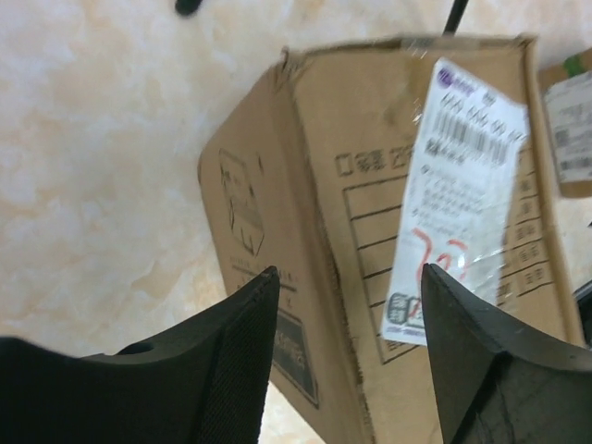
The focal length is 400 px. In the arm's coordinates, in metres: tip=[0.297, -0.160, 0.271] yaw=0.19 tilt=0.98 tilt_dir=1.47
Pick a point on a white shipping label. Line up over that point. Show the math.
White shipping label: at (472, 134)
Spot straight below the gripper: (342, 272)
Offset right in the image ≈ 0.072 m
Offset up in the image ≈ 0.064 m
Image right, in the arm's axes = (cos(yaw), sin(yaw)) = (cos(0.19), sin(0.19)) = (0.982, 0.189)
Image up, in the arm's axes = (-sin(yaw), cos(yaw)) = (-0.189, 0.982)
Move = offset right × image right + offset up × image up = 0.072 × (0.982, 0.189) + 0.064 × (-0.189, 0.982) = (0.059, 0.076) m
New position = tip + move = (0.297, -0.160) + (0.059, 0.076) = (0.356, -0.084) m
Length of the move = √(0.059² + 0.076²) = 0.096 m
Lined up already (within 0.02 m)? 0.096 ≥ 0.02, so no
